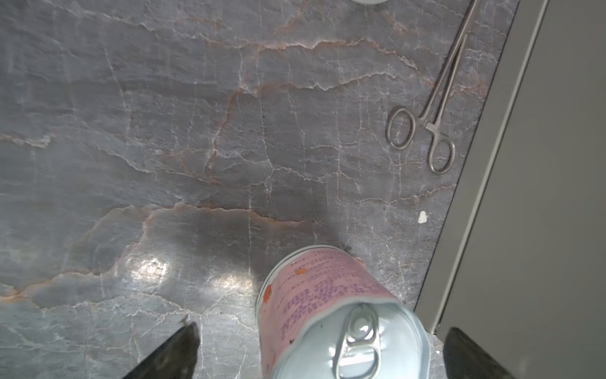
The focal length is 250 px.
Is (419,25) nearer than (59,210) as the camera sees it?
No

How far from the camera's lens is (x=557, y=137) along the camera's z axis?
5.21 inches

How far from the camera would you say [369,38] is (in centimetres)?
15.1

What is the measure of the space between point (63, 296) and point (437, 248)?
0.22m

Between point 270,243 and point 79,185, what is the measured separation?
9.4cm

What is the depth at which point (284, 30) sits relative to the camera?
0.454 feet

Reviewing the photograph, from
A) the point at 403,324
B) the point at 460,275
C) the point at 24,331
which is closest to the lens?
the point at 403,324

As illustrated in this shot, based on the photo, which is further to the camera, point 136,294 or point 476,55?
point 476,55

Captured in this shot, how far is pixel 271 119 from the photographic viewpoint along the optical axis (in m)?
0.14

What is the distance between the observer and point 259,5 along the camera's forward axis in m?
0.13

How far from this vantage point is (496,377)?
62 millimetres

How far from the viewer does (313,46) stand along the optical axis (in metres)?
0.14

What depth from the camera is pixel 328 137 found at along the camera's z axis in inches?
5.93

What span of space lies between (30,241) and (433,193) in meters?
0.23

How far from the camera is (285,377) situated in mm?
93

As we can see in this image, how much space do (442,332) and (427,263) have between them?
4.3 cm

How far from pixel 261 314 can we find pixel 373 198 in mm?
94

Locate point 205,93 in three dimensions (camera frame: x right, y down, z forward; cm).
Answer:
(-4.9, -4.6, 13.2)

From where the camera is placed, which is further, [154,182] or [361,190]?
[361,190]

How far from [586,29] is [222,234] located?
23.6 centimetres

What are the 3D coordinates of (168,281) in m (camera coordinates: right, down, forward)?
(-0.071, 0.046, 0.136)

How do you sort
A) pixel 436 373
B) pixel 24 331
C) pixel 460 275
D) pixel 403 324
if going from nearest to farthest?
1. pixel 403 324
2. pixel 24 331
3. pixel 460 275
4. pixel 436 373

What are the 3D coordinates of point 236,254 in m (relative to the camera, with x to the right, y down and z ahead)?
(-0.037, 0.035, 0.143)
